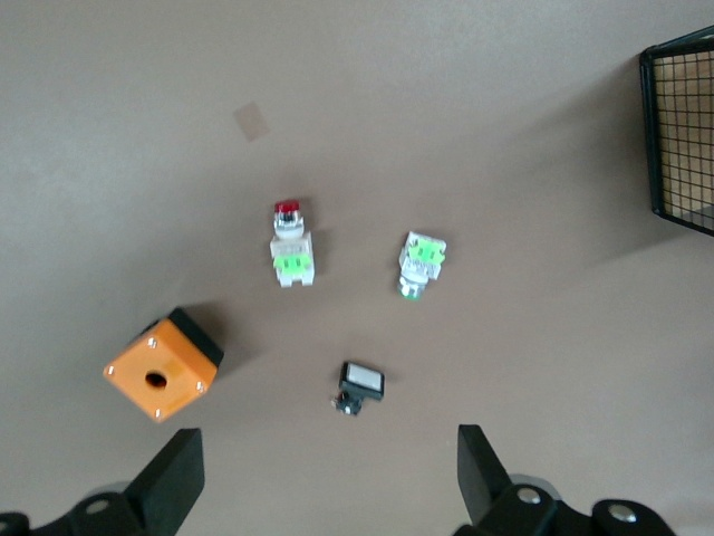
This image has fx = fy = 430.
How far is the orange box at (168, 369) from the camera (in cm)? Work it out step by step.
Real size ~ 8.3 cm
Edge pixels: (139, 337), (195, 399)
Apparent size = sqrt((195 - 139)**2 + (399 - 337)**2) = 84 px
Depth = focal length * real size / apparent size = 430 * 8.3 / 84 = 42.5 cm
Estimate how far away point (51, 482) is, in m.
0.554
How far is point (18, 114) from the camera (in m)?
0.386
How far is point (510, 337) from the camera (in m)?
0.486
